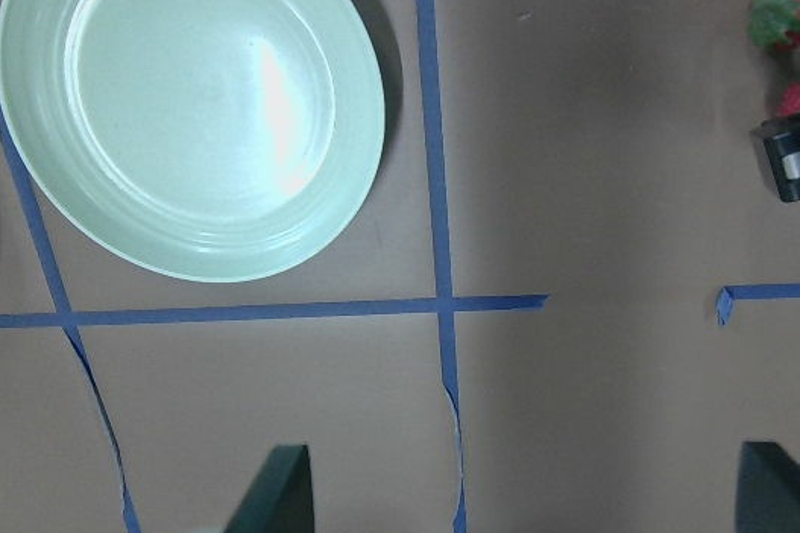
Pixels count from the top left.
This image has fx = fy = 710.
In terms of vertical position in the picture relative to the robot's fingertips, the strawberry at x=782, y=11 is further up.
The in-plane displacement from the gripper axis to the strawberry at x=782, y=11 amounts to 13.1 centimeters right and 12.9 centimeters up.
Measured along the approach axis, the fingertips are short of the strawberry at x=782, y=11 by 20.9 centimeters.
